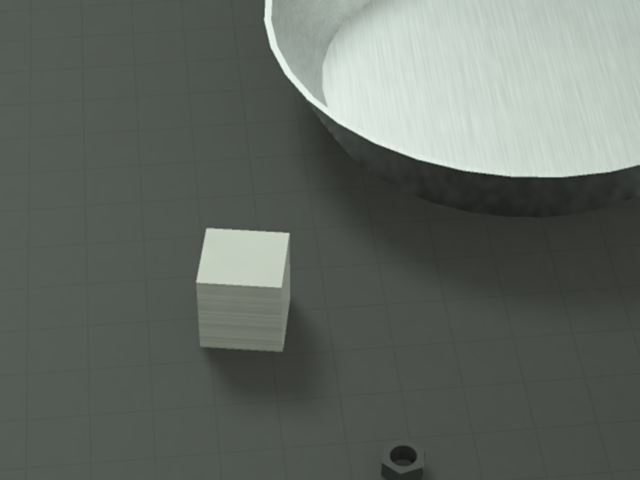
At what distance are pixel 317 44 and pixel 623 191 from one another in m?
0.177

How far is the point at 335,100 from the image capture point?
0.925 metres

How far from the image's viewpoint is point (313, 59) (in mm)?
936

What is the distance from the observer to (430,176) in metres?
0.846

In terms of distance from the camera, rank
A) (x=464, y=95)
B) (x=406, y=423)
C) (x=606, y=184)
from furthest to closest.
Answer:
(x=464, y=95), (x=606, y=184), (x=406, y=423)

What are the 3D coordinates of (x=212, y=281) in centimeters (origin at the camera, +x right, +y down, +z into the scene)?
(-4.4, 1.7, 78.6)

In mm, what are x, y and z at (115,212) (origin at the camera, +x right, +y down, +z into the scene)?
(-92, -12, 873)

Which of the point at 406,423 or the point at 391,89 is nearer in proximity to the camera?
the point at 406,423

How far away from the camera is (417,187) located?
2.847ft

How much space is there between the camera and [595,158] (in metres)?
0.894

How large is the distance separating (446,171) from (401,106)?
9.6 centimetres

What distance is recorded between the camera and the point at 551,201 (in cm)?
85.1

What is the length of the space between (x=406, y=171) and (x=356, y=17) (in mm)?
146

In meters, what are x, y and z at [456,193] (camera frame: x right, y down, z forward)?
(0.060, -0.021, 0.855)

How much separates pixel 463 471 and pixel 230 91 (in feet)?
0.848

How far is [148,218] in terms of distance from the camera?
0.870 m

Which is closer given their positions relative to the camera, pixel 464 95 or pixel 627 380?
pixel 627 380

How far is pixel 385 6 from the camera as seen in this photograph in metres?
0.980

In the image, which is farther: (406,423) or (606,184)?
(606,184)

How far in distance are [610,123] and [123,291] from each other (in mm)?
247

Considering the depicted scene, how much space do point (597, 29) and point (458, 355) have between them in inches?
9.22

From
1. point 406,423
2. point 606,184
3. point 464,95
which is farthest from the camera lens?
point 464,95

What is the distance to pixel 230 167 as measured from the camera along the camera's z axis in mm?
895
